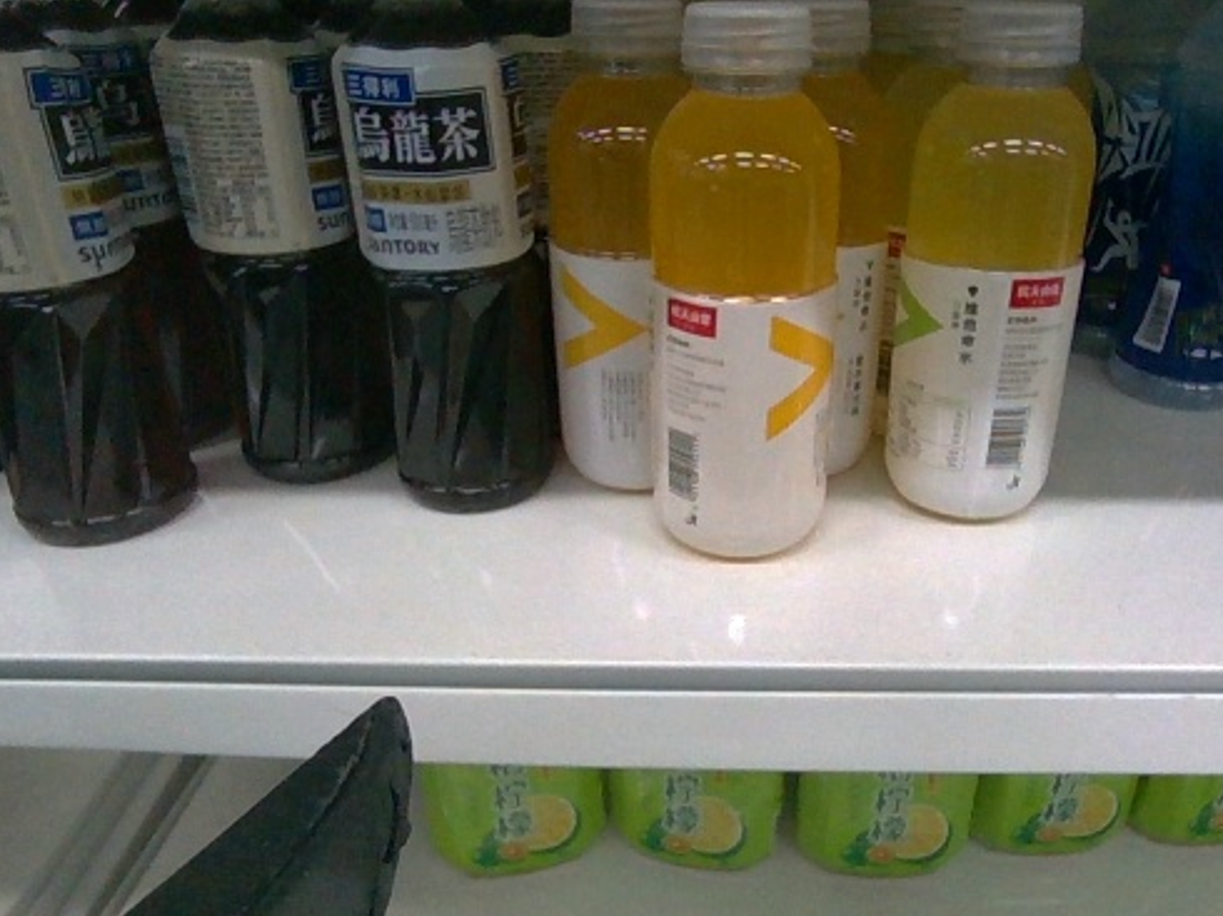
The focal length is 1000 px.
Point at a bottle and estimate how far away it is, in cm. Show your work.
Position in the image: (745, 175)
Opposite edges: (745, 3), (745, 557)
Span in the image = 557 - 3 = 554 px
Physical span ~ 18.5 cm
Depth = focal length * physical span / span in the image = 1000 * 18.5 / 554 = 33.4 cm
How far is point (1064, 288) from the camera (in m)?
0.357
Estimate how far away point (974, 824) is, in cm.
57.0
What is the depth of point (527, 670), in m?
0.329
